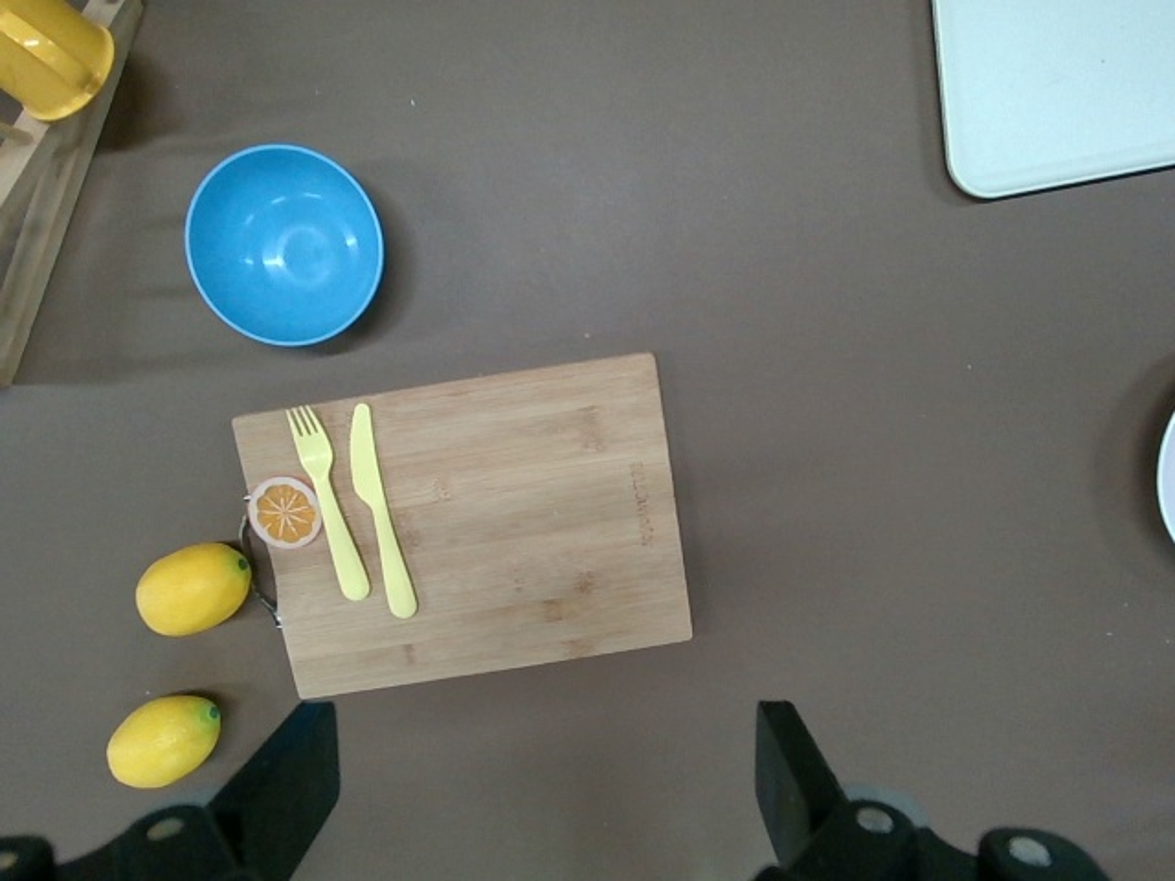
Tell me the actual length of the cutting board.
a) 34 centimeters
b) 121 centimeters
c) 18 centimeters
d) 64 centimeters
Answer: a) 34 centimeters
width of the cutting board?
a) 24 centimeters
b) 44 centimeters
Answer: a) 24 centimeters
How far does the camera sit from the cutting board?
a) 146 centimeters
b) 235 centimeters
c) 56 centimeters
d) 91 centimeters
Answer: c) 56 centimeters
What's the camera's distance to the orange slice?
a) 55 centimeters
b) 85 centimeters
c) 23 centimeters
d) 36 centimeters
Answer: a) 55 centimeters
